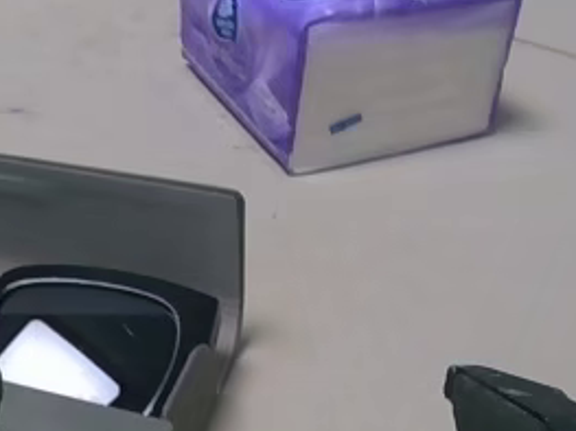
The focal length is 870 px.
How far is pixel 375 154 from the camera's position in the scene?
0.359m

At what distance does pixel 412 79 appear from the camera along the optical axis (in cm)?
34.9

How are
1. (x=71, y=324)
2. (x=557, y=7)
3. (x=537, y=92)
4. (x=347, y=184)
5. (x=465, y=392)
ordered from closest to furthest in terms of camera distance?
(x=465, y=392)
(x=71, y=324)
(x=347, y=184)
(x=537, y=92)
(x=557, y=7)

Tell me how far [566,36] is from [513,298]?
24.0cm

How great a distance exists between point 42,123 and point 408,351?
0.648 ft

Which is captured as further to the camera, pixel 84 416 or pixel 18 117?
pixel 18 117

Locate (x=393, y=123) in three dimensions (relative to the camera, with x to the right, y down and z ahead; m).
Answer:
(0.040, -0.035, 0.356)

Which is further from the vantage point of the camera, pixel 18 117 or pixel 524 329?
pixel 18 117

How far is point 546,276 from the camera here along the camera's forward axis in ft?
0.979

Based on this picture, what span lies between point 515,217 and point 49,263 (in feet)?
0.554

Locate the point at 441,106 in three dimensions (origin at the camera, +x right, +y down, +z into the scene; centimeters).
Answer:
(5.9, -4.2, 36.2)

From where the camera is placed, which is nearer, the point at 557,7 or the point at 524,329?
the point at 524,329

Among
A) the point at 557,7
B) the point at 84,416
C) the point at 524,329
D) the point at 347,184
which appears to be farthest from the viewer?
the point at 557,7

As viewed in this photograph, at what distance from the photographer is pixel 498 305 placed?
283mm

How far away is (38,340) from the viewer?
0.225 m

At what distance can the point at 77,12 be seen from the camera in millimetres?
491

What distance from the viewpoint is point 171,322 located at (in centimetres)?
23.1

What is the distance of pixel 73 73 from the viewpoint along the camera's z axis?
0.420m

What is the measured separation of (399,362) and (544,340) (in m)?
0.045

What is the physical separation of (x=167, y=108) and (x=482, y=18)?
0.438 feet

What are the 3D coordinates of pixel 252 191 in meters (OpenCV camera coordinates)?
(-0.014, -0.009, 0.334)

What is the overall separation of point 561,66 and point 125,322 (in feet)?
0.968

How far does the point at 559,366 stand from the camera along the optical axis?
0.853 feet
